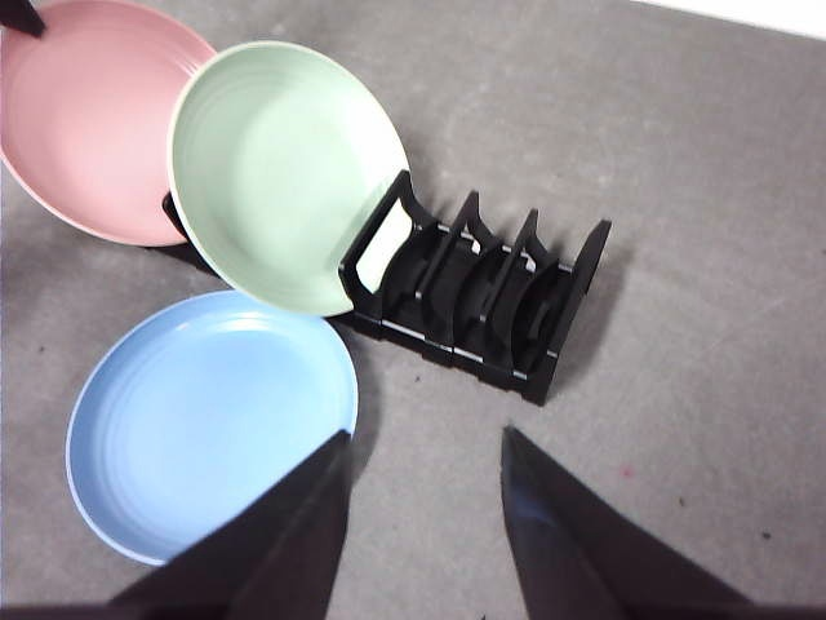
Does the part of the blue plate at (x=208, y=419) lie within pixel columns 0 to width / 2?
Yes.
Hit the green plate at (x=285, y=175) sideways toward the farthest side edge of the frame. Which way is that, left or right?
Right.
